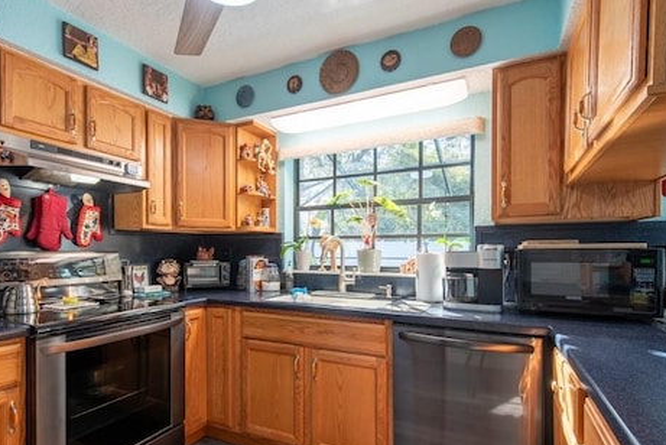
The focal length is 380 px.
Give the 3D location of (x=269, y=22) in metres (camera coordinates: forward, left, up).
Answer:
(2.15, 0.36, 1.09)

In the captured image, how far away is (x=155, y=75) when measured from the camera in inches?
98.7

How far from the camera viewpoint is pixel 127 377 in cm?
180

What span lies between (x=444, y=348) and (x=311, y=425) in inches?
33.4

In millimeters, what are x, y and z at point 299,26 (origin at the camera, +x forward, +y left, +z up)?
(2209, 200, 1091)

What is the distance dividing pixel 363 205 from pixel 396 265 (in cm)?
50

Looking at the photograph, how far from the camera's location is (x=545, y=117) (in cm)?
194

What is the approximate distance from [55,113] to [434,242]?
7.68 ft

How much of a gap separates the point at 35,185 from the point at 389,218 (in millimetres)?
2227

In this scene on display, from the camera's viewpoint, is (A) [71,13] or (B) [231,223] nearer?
(A) [71,13]

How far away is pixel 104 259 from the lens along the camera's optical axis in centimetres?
224

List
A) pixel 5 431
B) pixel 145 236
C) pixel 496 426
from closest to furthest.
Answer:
pixel 5 431 < pixel 496 426 < pixel 145 236

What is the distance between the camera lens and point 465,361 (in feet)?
5.46

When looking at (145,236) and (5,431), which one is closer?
(5,431)

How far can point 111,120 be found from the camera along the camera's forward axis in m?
2.17

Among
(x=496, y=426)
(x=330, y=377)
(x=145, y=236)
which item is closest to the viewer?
(x=496, y=426)

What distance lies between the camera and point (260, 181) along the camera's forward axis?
2947 millimetres

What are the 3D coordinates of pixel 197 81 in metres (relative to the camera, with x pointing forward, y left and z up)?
(2.84, 1.03, 1.04)

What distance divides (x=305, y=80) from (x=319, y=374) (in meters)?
1.84

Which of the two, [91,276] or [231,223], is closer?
[91,276]

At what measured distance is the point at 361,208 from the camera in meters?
2.88

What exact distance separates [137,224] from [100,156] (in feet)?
1.65

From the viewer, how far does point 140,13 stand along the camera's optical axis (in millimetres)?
2048
